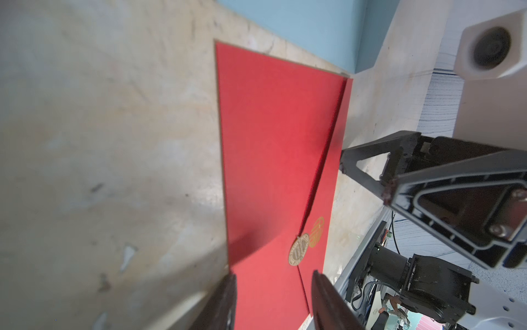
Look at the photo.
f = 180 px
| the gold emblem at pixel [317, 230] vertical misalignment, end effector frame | down by 20 mm |
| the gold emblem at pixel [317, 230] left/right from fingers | right by 40 mm |
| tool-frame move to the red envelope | right by 7 mm; up by 78 mm; forward by 27 mm |
